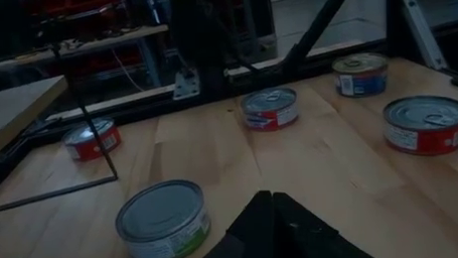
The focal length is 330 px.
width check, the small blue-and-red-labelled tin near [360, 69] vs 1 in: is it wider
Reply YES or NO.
YES

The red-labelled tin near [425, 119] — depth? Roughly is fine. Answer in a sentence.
Its depth is about 14 in.

